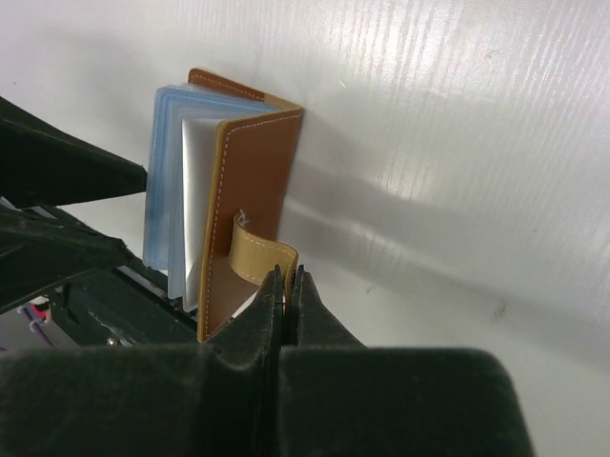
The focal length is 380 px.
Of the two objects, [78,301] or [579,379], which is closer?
[579,379]

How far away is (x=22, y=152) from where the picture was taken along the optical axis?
0.548 feet

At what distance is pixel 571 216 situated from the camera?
140 millimetres

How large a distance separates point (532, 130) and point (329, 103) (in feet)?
0.296

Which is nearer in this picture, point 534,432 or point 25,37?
point 534,432

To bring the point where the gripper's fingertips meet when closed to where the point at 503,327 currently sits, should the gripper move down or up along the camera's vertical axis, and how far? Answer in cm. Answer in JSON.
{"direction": "down", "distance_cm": 2.3}

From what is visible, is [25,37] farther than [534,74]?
Yes

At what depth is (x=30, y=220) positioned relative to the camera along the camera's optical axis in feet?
0.452

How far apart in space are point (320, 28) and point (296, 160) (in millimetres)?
65

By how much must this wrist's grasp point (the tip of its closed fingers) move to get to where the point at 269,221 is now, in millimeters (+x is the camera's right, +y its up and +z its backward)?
(-14, 25, -50)

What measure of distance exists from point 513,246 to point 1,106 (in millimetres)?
224

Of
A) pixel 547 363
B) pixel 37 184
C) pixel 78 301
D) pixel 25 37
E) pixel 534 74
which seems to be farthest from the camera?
pixel 78 301

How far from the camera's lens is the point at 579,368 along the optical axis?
15.0 cm

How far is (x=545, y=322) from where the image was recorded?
153 millimetres

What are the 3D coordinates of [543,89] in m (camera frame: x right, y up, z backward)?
(0.086, 0.052, -0.135)

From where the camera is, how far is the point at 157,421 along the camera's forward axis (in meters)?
0.030

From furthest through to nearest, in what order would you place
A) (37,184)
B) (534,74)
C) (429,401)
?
1. (37,184)
2. (534,74)
3. (429,401)

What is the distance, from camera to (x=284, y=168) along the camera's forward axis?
0.634 feet

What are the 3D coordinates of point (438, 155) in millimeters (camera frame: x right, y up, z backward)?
(57, 32, -161)

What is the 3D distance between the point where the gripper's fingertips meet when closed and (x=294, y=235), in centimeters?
6.9

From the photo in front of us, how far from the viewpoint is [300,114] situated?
0.623 ft

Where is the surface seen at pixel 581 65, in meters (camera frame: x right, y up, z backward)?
(0.095, 0.057, -0.128)

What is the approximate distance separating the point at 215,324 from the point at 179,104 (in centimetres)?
10.1

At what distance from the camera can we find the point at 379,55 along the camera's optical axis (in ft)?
0.543

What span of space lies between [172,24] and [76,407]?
0.838 ft

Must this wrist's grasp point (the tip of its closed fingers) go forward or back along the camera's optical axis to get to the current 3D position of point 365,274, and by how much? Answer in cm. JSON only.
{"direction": "forward", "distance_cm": 4.6}

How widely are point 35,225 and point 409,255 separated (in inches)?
6.16
